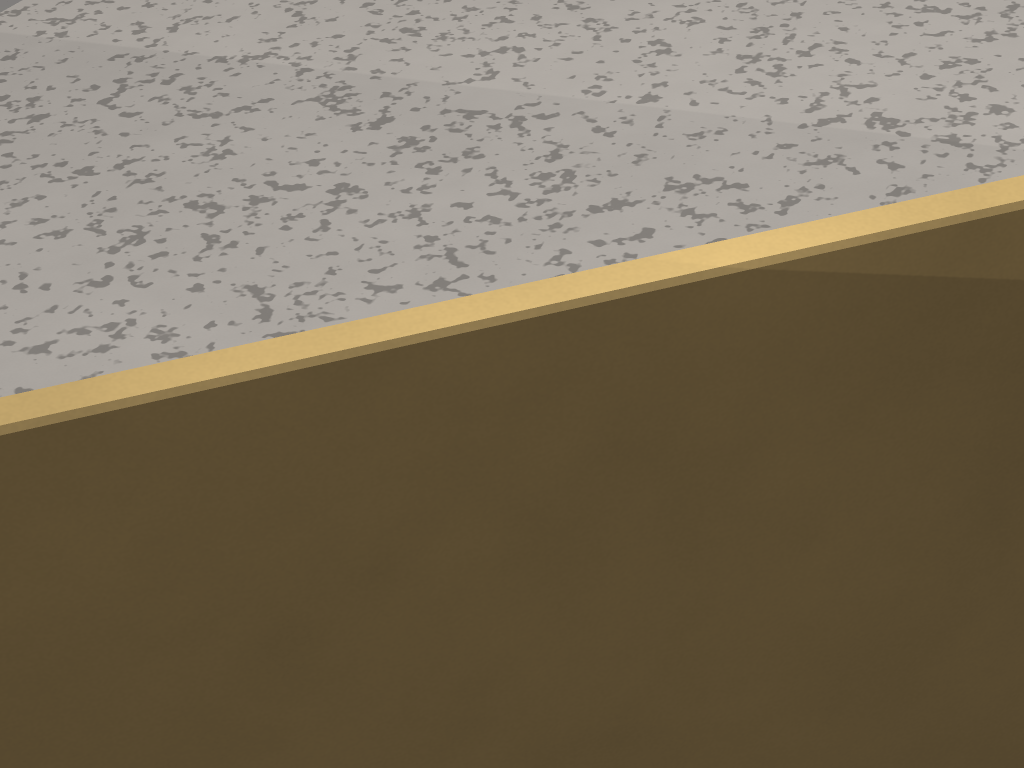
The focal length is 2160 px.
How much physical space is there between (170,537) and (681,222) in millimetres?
503

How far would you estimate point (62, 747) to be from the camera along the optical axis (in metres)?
0.360

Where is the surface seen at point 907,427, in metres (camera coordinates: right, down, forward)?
(0.069, 0.008, 0.377)

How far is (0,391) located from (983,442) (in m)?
0.441

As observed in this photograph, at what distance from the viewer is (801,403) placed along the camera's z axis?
0.364 meters

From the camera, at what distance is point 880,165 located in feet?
2.785

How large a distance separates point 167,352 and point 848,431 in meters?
0.426

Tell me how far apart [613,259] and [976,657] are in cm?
38.2

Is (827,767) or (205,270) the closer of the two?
(827,767)

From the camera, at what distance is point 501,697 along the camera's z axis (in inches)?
15.33

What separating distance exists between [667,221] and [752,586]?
0.439 metres

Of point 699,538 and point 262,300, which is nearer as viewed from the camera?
point 699,538

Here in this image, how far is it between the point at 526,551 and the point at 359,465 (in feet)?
0.132

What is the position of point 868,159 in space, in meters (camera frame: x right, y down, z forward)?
(0.141, -0.089, 0.855)

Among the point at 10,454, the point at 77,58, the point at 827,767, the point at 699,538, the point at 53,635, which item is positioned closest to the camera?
the point at 10,454

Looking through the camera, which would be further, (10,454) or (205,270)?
(205,270)

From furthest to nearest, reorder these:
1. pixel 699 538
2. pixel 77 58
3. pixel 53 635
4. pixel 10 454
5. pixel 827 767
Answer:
pixel 77 58
pixel 827 767
pixel 699 538
pixel 53 635
pixel 10 454

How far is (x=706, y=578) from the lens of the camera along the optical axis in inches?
15.21

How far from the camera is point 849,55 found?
950 millimetres

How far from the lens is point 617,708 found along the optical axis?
403 mm

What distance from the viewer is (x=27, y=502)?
1.056 ft

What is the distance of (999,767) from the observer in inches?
18.13

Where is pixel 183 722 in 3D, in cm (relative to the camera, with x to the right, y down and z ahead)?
(-5.6, 5.7, 36.5)
